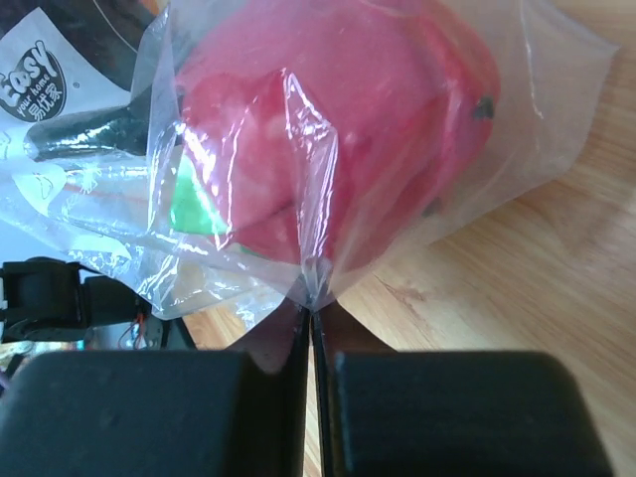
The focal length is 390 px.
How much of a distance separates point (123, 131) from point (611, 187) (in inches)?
7.34

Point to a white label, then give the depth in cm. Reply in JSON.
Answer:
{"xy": [44, 75], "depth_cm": 15.8}

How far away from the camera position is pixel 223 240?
0.115 metres

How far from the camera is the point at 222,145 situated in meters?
0.110

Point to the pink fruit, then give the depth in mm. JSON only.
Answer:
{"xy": [338, 138], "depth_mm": 95}

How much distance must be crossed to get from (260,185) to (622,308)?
109 millimetres

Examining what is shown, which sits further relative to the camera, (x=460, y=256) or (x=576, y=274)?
(x=460, y=256)

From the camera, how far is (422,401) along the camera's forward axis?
31 mm

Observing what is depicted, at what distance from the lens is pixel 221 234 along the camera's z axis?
11.4 centimetres

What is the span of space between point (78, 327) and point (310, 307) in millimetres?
418

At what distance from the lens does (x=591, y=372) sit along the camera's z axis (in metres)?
0.115

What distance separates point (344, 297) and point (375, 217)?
10.3 centimetres

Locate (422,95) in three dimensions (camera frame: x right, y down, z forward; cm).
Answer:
(2.8, -3.6, 9.8)

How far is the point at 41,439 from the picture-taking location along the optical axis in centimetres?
2.9

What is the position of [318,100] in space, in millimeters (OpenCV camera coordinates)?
(1, -35, 99)

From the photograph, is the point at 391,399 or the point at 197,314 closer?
the point at 391,399

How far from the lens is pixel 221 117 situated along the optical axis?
0.111m

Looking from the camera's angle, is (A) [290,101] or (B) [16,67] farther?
(B) [16,67]

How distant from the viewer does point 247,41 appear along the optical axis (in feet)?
0.382
